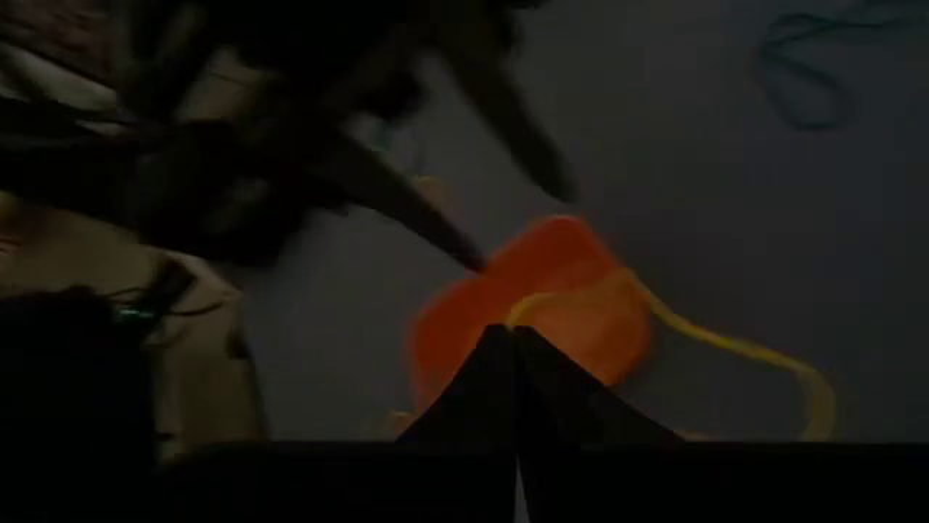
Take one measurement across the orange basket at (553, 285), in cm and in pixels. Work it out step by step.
Actual span ≈ 15.6 cm
Edges: (415, 323), (638, 293)
Apparent span = sqrt((638 - 415)^2 + (323 - 293)^2) = 225 px
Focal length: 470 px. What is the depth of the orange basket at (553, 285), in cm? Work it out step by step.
Depth = focal length * actual span / apparent span = 470 * 15.6 / 225 = 32.6 cm
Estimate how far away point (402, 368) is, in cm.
41.7
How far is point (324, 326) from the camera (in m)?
0.496
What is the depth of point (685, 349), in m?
0.289
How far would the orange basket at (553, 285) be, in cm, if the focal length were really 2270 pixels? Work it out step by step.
Depth = focal length * actual span / apparent span = 2270 * 15.6 / 225 = 157.4 cm
